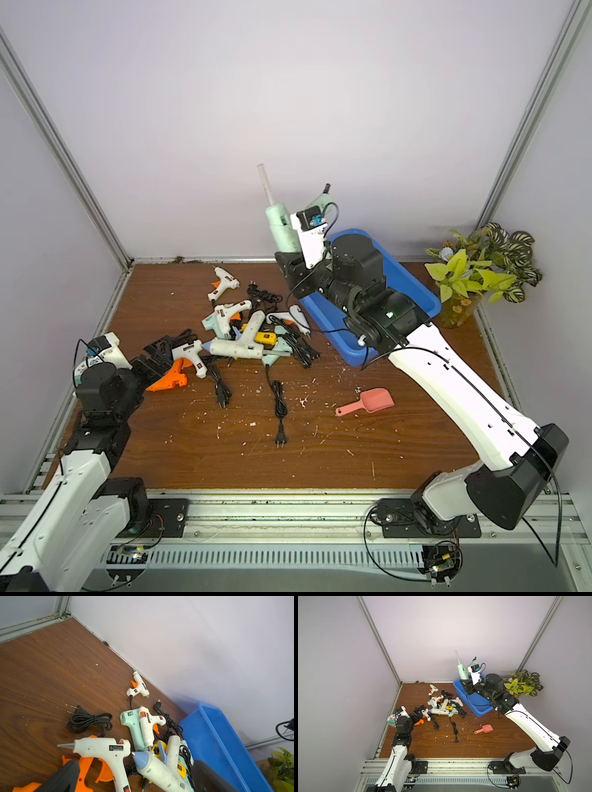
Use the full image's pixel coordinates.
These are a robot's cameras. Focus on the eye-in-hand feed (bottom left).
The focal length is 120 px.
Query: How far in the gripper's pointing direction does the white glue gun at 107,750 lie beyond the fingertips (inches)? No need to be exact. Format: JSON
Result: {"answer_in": 3}
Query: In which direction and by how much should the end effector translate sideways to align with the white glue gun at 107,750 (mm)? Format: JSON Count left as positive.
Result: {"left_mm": 45}
